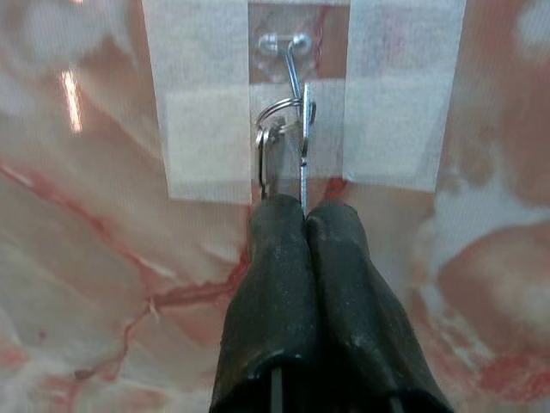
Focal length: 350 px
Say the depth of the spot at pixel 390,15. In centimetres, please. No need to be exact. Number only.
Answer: 10
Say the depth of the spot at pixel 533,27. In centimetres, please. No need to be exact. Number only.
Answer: 10
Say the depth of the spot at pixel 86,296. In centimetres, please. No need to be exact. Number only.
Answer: 16
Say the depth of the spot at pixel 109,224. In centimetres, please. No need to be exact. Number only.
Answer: 14
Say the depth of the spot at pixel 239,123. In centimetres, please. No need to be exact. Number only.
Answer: 12
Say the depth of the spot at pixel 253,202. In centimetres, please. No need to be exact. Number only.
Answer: 13
